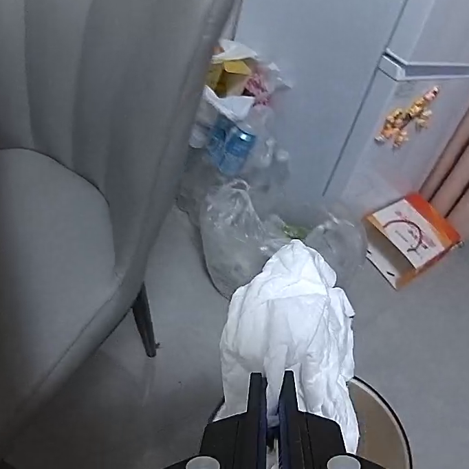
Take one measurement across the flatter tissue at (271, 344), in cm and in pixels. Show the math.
Physical span ≈ 4.7 cm
Endpoints: (220, 343), (352, 347)
Span in the image = √((352 - 220)² + (347 - 343)²) = 132 px
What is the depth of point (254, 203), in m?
0.954
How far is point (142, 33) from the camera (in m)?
0.371
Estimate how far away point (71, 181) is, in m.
0.547
